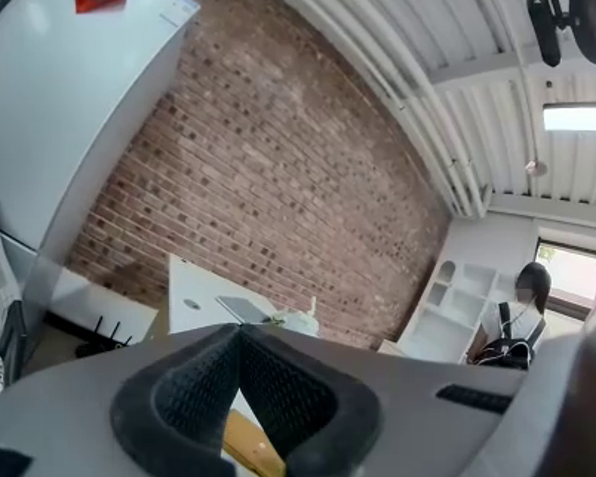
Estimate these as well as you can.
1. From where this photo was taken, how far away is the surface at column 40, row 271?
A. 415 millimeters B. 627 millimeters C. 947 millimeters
A. 415 millimeters
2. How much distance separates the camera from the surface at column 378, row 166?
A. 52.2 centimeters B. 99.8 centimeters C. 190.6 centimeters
C. 190.6 centimeters
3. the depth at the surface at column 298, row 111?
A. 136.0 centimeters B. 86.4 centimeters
A. 136.0 centimeters
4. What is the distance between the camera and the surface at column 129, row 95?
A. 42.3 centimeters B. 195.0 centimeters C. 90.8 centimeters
A. 42.3 centimeters
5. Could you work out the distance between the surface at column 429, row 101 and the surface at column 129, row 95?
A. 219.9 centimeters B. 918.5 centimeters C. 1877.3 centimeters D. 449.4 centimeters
A. 219.9 centimeters
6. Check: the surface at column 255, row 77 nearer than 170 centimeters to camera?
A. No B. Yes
B. Yes
